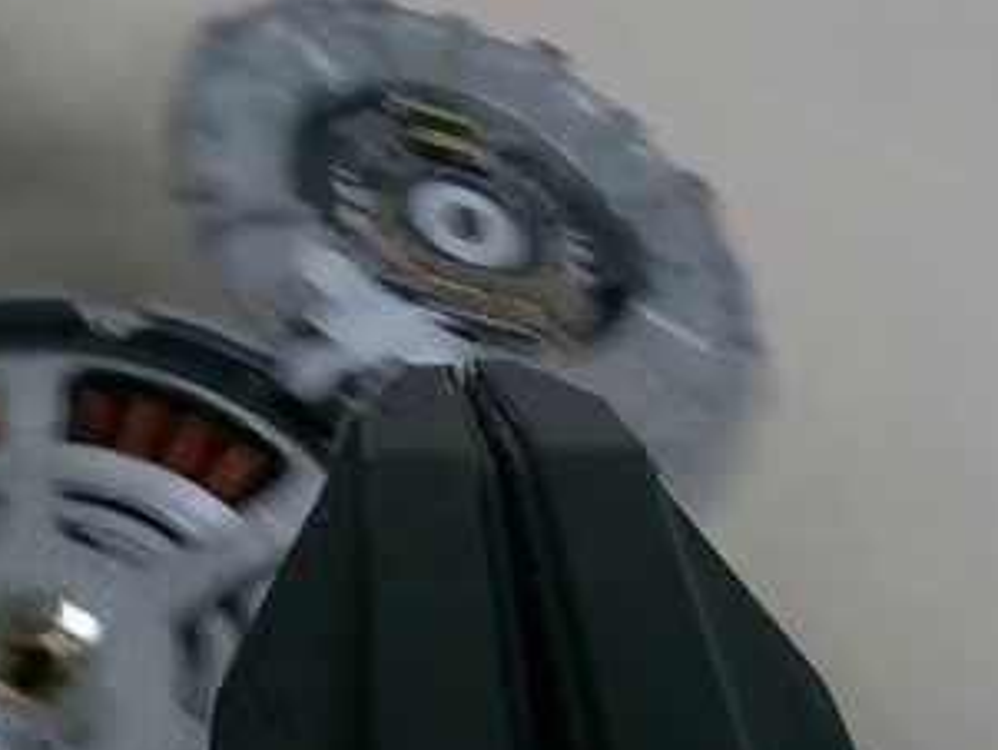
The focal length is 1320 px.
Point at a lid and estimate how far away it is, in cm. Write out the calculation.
Location: (406, 180)
Opposite edges: (171, 149), (740, 279)
Size in pixels = √((740 - 171)² + (279 - 149)²) = 584 px
Physical size ≈ 8.4 cm
Distance = focal length · physical size / size in pixels = 1320 · 8.4 / 584 = 19.0 cm
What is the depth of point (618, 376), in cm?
17.1
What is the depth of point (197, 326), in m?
0.157
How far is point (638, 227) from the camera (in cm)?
19.3
